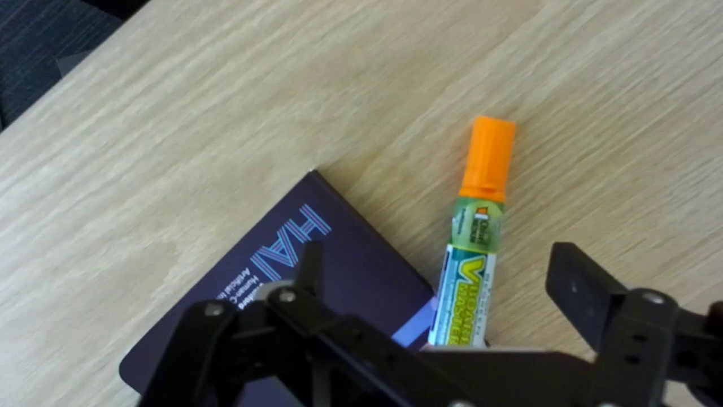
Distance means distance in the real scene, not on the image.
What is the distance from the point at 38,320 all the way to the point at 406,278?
0.182 meters

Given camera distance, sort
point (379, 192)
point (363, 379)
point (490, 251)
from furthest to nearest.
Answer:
point (379, 192) → point (490, 251) → point (363, 379)

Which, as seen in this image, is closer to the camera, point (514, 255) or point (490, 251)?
point (490, 251)

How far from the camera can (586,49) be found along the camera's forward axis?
17.8cm

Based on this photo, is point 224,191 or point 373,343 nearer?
point 373,343

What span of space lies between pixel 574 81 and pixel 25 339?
0.288 metres

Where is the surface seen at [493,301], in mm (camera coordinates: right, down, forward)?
(63, 46, 199)

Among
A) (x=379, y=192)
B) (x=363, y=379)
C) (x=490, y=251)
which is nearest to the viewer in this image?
(x=363, y=379)

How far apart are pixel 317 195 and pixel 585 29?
0.443 feet

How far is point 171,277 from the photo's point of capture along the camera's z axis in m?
0.200

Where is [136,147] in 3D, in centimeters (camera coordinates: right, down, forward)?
(-10.3, -2.6, 18.9)

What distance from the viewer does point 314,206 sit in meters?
0.183

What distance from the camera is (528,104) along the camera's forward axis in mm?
182

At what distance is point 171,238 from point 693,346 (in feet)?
0.654

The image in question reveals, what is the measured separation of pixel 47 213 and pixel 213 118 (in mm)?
93

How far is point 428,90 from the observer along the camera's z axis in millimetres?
182

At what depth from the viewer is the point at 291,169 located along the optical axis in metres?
0.189

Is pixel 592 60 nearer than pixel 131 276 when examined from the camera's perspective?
Yes

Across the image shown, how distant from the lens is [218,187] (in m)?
0.191

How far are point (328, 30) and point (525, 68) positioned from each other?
87 mm

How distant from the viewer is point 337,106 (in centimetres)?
18.4

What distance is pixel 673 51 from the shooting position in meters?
0.178

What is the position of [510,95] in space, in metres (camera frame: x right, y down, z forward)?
(0.065, -0.048, 0.182)
